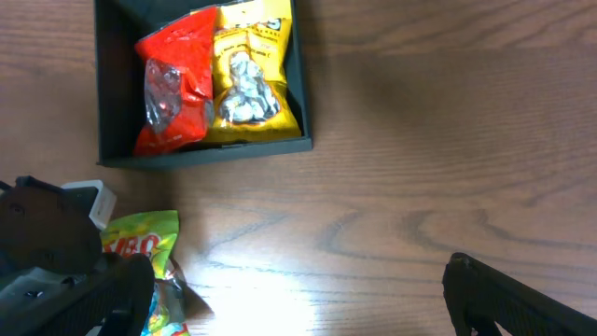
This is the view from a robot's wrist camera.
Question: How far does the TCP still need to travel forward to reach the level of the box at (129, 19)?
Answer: Approximately 30.7 cm

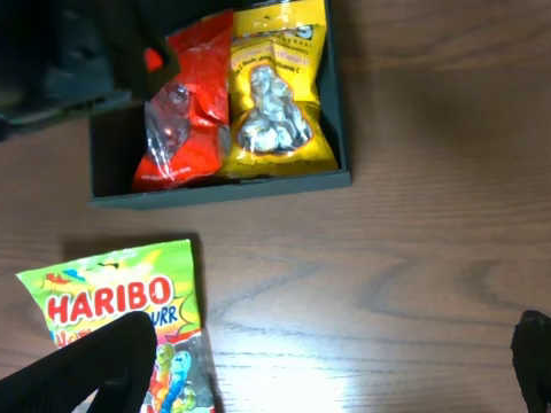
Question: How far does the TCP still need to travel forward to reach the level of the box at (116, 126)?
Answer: Approximately 24.1 cm

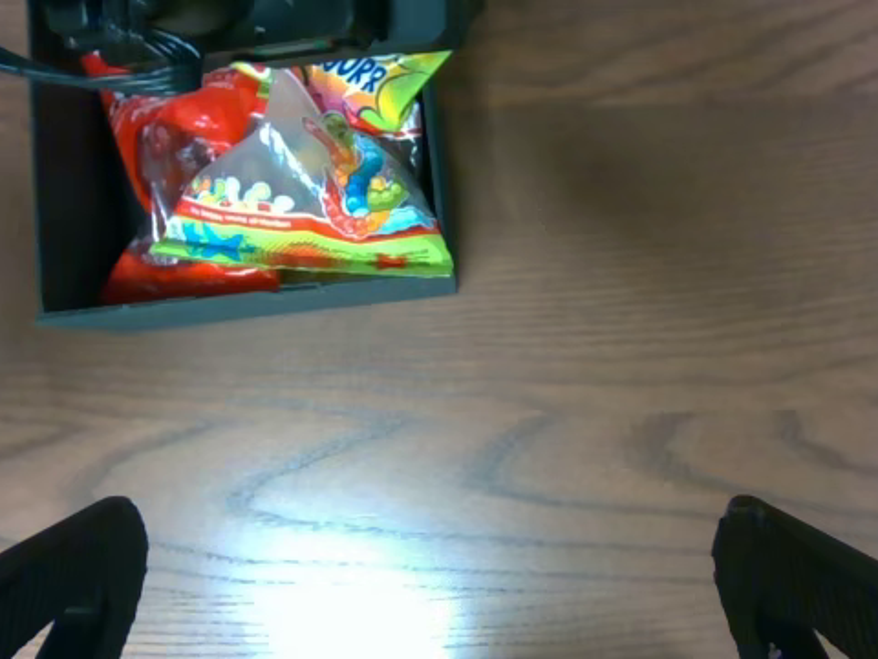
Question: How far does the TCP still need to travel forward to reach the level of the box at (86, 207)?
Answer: Approximately 24.4 cm

